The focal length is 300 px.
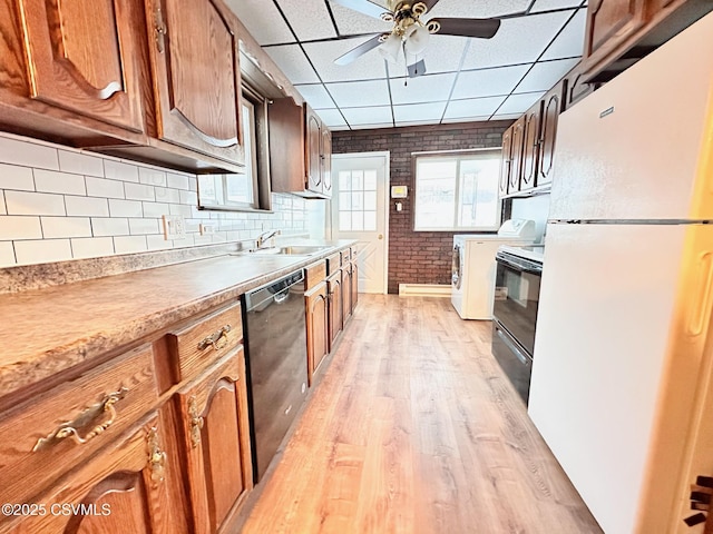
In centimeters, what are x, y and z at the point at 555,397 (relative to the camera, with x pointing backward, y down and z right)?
(-140, 61, 93)

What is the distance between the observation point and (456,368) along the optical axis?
238cm

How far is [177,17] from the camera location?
3.59 ft

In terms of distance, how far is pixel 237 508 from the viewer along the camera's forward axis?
3.49 ft

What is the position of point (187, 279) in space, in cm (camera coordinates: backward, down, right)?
(-112, 5, -63)

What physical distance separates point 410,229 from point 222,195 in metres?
3.04

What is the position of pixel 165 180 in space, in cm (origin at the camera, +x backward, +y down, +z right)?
(-147, -42, -94)

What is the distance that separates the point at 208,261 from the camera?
1.58 meters

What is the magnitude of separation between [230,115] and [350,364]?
6.29 feet

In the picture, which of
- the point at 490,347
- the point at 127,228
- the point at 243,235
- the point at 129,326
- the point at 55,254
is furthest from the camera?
the point at 490,347

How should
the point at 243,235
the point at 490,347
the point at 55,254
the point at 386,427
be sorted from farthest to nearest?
the point at 490,347 → the point at 243,235 → the point at 386,427 → the point at 55,254

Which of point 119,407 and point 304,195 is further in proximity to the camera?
point 304,195

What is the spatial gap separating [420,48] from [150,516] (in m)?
2.24

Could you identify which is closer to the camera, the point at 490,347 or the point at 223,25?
the point at 223,25

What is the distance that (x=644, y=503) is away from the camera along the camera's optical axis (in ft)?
2.93

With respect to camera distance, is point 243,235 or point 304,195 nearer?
point 243,235

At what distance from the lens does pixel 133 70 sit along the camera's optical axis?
93 centimetres

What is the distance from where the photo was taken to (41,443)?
1.57 feet

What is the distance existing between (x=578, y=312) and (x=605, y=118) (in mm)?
748

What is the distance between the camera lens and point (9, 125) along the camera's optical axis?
85 centimetres

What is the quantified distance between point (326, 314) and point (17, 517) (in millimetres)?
1805

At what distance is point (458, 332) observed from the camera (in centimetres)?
316

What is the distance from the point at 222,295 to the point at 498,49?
2601 millimetres
